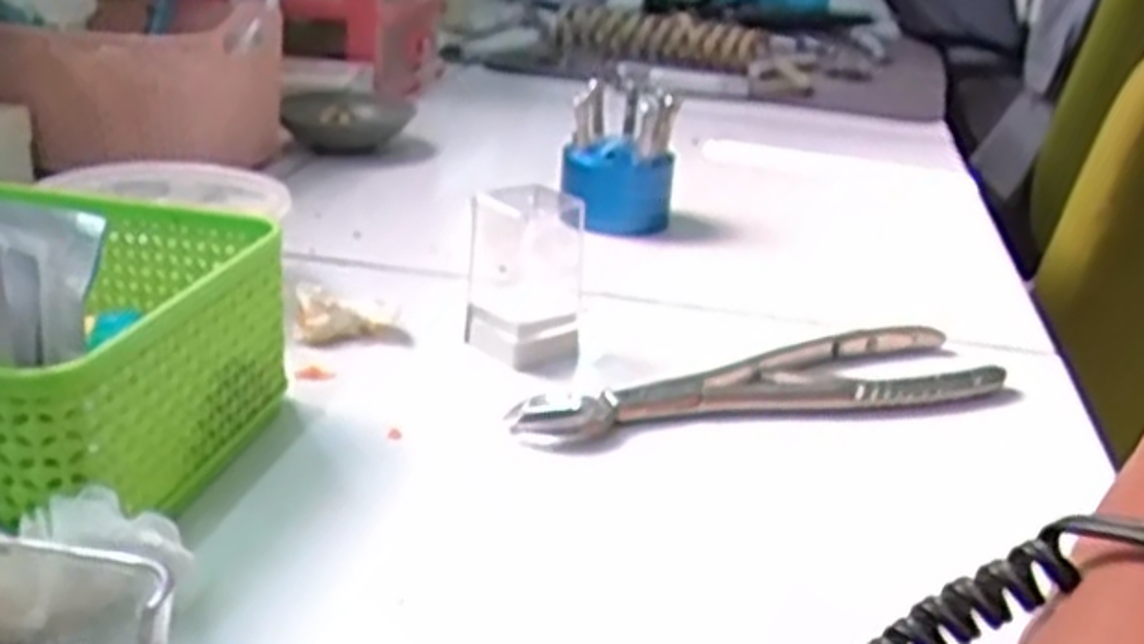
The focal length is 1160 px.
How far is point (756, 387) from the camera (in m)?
0.42
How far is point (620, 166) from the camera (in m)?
0.58
